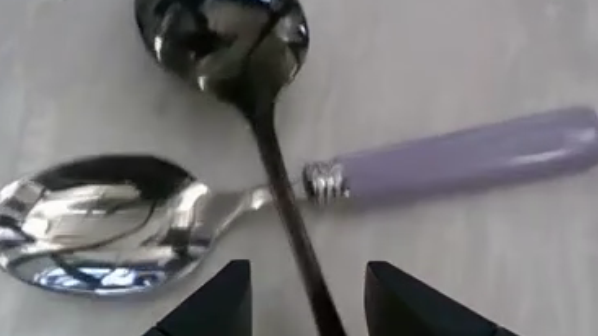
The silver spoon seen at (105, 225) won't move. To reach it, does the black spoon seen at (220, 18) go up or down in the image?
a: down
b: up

a

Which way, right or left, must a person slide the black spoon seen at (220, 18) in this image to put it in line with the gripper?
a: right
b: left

a

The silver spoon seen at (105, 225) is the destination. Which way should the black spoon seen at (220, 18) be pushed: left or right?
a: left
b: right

a

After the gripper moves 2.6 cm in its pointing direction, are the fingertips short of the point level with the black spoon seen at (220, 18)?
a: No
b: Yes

b

